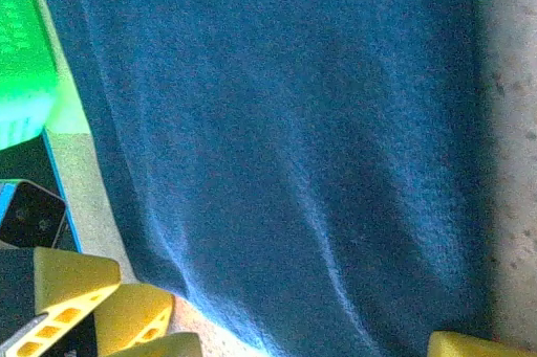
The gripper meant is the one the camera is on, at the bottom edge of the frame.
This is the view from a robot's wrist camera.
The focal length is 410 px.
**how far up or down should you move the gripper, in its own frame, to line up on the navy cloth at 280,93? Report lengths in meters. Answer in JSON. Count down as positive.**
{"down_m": -0.050}

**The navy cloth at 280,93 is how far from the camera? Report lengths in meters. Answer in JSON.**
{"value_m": 0.106}

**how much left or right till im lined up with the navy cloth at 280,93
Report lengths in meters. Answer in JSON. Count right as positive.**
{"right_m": -0.009}

